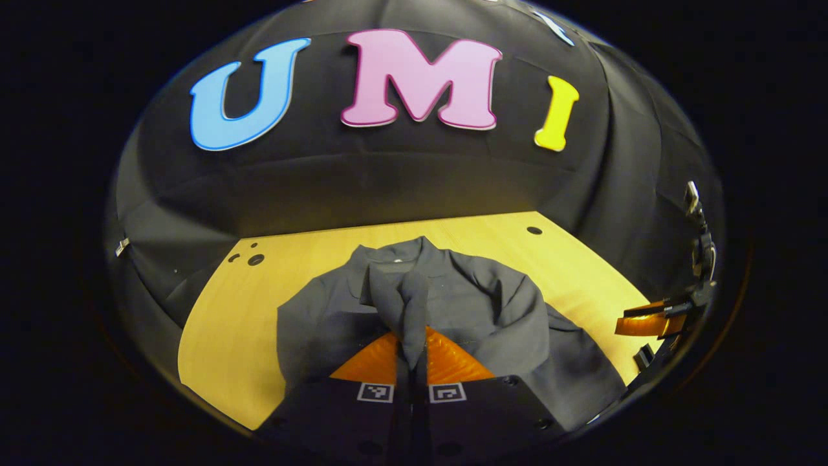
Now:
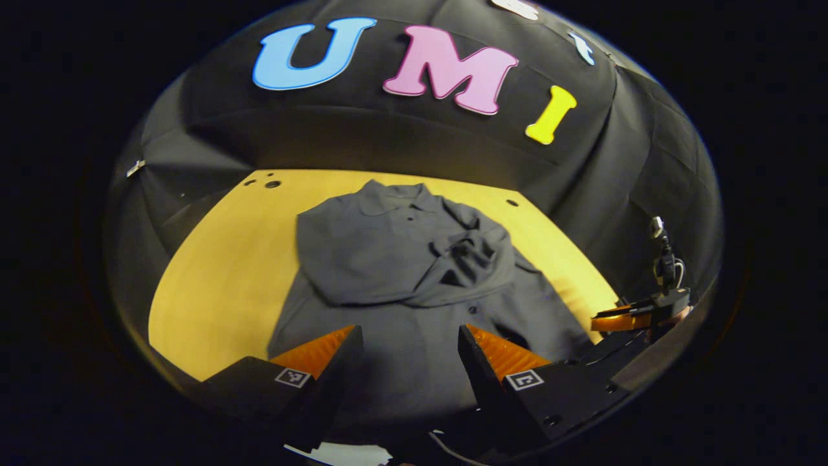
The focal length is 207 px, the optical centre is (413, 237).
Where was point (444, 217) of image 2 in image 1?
[456, 281]
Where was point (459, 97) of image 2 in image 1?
[444, 113]
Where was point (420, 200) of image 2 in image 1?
[422, 263]
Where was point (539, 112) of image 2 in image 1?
[544, 112]
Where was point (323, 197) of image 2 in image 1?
[306, 277]
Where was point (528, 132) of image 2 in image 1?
[537, 140]
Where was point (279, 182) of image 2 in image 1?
[263, 256]
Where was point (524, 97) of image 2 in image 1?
[521, 97]
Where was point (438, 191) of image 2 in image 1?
[445, 241]
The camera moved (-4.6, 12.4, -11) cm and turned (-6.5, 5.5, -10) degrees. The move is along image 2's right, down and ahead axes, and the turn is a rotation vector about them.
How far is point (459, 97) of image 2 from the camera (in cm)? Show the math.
Same point in image 1: (444, 113)
Lens distortion: too large to triangulate
Depth by eye ≈ 46.6 cm
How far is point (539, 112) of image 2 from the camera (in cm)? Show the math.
Same point in image 1: (544, 112)
Lens distortion: too large to triangulate
Depth by eye ≈ 50.0 cm
